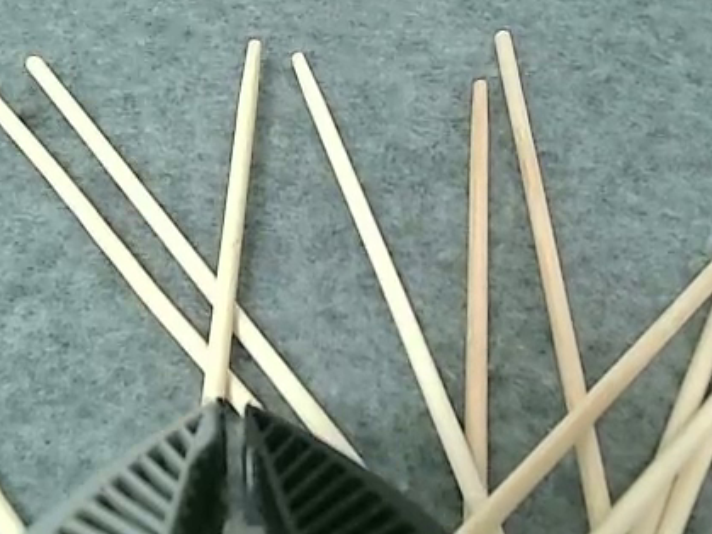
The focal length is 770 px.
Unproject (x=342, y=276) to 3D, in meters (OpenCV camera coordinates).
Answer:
(-0.004, 0.003, 0.221)

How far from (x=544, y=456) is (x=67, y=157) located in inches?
6.37

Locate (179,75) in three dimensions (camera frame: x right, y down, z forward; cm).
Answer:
(-5.8, -6.3, 25.3)

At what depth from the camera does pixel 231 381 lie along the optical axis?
7.75 inches

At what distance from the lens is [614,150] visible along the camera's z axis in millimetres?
258

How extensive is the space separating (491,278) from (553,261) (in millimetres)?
18

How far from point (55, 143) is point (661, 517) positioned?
0.200m

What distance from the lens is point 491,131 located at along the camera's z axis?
0.842 feet

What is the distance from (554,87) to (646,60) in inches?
1.52

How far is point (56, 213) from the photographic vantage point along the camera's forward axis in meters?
0.220

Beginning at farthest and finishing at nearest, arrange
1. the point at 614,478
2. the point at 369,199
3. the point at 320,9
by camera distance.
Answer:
1. the point at 320,9
2. the point at 369,199
3. the point at 614,478

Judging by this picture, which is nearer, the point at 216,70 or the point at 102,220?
the point at 102,220

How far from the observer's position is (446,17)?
0.927 ft

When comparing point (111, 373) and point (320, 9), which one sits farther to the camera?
point (320, 9)

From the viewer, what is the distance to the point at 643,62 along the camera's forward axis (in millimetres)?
282

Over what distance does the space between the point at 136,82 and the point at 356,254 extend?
0.309ft

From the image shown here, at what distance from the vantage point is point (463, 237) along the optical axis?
233mm

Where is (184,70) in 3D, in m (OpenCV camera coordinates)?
(-0.057, -0.065, 0.255)

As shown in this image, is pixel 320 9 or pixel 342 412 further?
pixel 320 9

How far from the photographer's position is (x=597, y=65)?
27.8 cm

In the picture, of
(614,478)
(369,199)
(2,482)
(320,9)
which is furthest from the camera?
(320,9)

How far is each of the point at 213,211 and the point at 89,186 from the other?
38 millimetres

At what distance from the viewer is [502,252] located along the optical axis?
0.232 meters
